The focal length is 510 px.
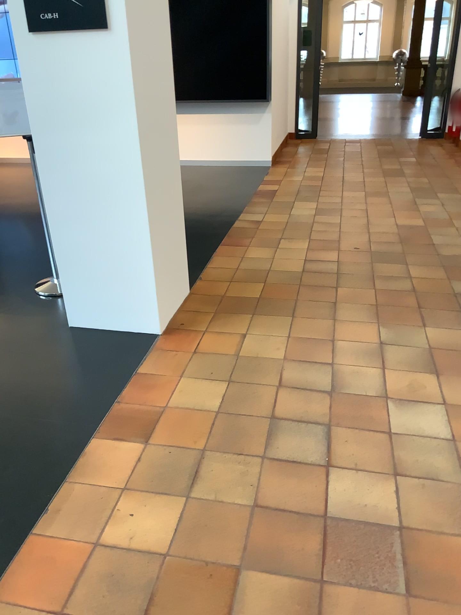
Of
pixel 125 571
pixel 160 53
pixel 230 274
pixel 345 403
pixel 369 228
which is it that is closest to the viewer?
pixel 125 571

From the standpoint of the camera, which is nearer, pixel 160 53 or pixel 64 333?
pixel 160 53

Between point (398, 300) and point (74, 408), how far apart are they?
2100mm

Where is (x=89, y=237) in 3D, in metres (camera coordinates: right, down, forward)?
(-0.78, -0.35, 2.82)

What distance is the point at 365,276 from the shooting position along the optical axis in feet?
12.0

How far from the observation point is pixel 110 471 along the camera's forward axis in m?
2.01

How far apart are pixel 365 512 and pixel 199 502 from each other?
0.59 metres

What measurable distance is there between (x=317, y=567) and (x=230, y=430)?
72 cm

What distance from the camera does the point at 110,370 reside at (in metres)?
2.66

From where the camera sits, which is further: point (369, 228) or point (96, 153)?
point (369, 228)

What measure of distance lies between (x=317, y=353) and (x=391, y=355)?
0.39 m

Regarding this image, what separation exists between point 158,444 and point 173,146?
5.58 feet

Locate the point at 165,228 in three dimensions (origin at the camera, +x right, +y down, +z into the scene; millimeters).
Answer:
(-371, -422, 2965)

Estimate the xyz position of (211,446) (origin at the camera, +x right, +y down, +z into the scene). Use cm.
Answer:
(-8, 61, 212)

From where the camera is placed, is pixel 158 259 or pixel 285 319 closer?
pixel 158 259

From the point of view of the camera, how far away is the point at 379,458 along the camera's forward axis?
79.6 inches

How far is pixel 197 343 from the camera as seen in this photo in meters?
2.88

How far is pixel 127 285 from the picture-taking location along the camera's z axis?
9.56 ft

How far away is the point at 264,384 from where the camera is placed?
250 cm

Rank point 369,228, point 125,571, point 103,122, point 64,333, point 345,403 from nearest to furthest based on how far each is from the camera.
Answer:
point 125,571
point 345,403
point 103,122
point 64,333
point 369,228

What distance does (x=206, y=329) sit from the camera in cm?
303

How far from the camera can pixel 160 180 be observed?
9.35 ft

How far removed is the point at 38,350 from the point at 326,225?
113 inches
